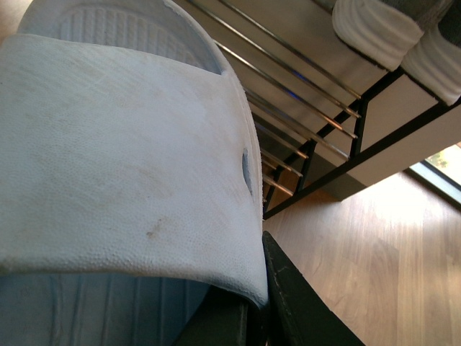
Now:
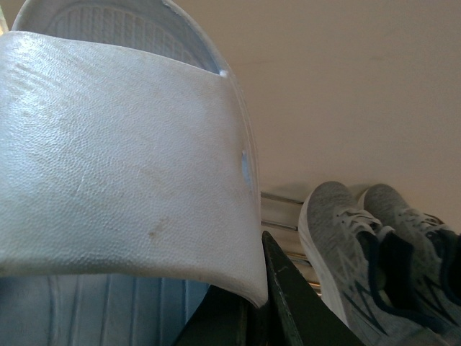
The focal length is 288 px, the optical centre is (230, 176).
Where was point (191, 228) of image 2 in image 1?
moved
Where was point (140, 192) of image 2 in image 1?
moved
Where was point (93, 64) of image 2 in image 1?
moved
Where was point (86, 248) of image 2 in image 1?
moved
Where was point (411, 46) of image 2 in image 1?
out of view
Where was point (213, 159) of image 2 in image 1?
moved
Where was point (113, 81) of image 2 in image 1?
moved
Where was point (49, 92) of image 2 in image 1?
moved
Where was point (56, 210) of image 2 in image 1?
moved
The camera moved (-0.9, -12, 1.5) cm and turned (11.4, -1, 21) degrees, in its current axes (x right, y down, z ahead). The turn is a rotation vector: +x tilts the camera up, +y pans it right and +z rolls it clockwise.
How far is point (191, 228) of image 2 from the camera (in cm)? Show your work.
Match in image 1: it moved, so can't triangulate
Estimated depth ~ 6.0 cm
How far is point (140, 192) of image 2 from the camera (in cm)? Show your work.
Match in image 1: it moved, so can't triangulate
Estimated depth ~ 5.8 cm
